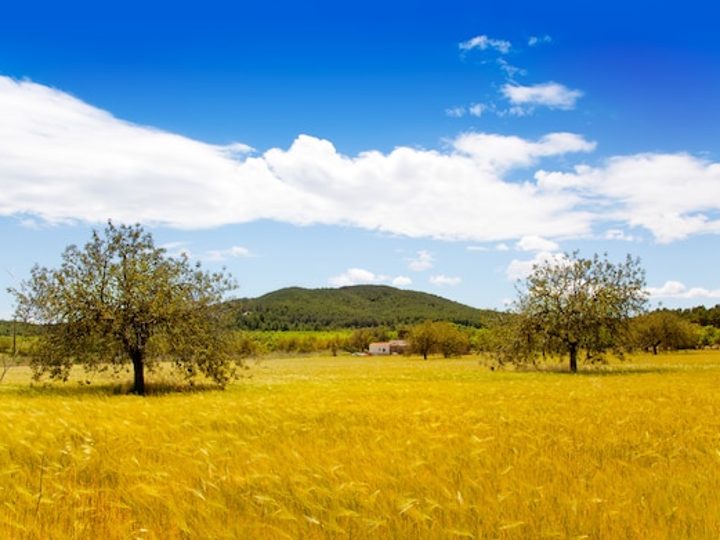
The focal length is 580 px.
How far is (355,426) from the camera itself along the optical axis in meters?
10.9

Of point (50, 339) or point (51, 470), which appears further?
point (50, 339)

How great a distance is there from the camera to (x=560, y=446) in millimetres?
8408

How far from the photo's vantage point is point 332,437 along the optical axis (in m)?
9.45

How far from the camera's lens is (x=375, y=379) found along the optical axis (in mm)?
33449

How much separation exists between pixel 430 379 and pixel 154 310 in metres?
16.7

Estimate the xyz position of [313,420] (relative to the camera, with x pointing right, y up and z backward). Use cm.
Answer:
(-97, -310, -1191)

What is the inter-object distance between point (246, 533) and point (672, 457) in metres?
6.00

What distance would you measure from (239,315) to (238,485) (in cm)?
2194

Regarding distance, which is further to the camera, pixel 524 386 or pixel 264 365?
pixel 264 365

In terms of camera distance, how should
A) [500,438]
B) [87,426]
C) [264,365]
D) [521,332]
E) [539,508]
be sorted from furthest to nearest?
[264,365] > [521,332] > [87,426] > [500,438] > [539,508]

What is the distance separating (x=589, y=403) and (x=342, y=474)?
34.6 ft

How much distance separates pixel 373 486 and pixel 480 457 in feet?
6.52

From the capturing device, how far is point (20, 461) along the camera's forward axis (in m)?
8.03

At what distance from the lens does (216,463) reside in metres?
7.44

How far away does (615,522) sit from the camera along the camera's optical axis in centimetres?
501

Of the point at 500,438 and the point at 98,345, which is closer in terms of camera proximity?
the point at 500,438

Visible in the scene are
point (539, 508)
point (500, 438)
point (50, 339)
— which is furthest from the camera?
point (50, 339)

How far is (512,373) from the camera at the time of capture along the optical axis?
38.5m

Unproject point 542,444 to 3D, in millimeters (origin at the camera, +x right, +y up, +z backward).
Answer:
(2682, -2563, -8518)

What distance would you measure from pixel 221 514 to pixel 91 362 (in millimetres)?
20133

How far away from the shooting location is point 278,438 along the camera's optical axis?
31.4 ft

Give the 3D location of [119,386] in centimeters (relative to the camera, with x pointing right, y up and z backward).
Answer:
(-1067, -516, -2573)
